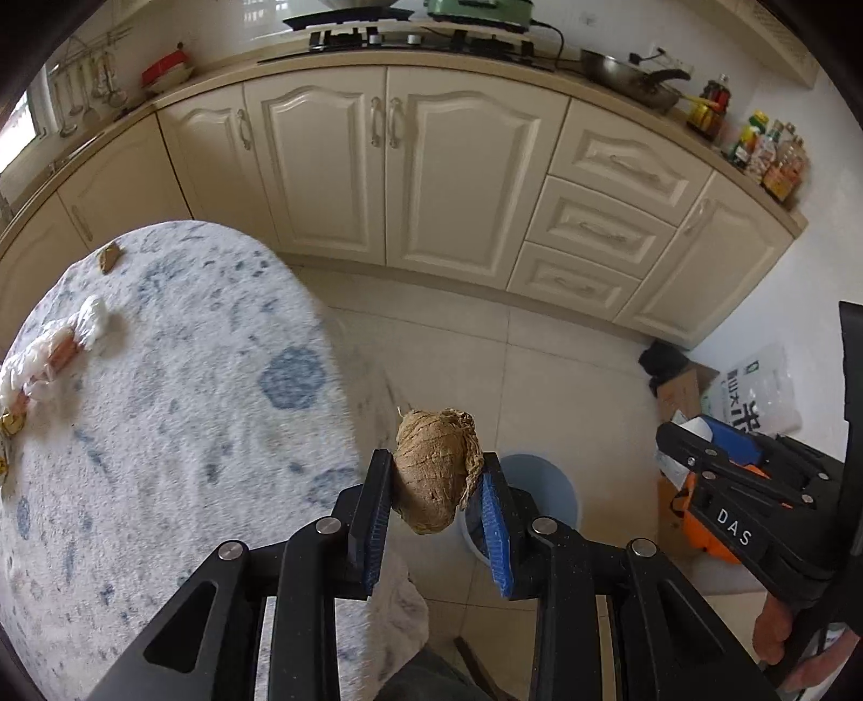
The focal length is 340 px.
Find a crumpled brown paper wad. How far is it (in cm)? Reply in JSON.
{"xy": [436, 468], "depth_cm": 10.7}
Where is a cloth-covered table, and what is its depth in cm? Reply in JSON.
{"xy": [162, 432], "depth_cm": 16.6}
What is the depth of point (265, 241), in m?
1.081
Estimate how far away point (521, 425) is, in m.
0.933
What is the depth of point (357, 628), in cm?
12.8
